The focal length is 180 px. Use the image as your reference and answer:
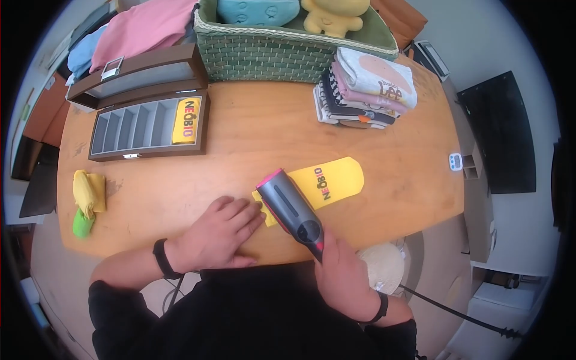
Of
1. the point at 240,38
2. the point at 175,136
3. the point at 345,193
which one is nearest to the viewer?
the point at 240,38

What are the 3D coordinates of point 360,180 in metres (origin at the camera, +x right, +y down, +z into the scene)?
(0.166, -0.009, 0.389)

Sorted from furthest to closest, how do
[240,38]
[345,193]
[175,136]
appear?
[345,193] > [175,136] > [240,38]

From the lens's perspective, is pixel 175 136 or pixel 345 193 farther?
pixel 345 193

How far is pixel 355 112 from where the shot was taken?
342 millimetres

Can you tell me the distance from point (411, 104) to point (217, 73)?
40.3cm

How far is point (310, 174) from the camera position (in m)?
0.369

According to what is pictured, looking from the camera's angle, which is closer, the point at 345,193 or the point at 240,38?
the point at 240,38

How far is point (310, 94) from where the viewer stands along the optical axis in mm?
389

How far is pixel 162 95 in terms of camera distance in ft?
0.899

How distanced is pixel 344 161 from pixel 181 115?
0.347 meters

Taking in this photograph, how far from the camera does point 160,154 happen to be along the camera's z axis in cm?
28.8

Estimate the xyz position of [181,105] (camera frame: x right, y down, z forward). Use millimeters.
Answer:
(-199, -151, 287)

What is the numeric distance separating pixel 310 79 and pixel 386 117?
0.635 ft

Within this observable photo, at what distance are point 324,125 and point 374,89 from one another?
15.3cm

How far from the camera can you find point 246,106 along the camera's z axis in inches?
14.02

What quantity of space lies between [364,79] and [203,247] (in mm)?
366

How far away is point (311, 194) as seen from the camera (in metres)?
0.367

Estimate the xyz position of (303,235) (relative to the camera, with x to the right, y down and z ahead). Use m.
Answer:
(0.026, 0.077, 0.272)

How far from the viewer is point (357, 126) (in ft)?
1.309

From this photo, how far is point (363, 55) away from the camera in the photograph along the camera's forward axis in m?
0.249

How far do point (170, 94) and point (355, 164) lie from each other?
42.1cm
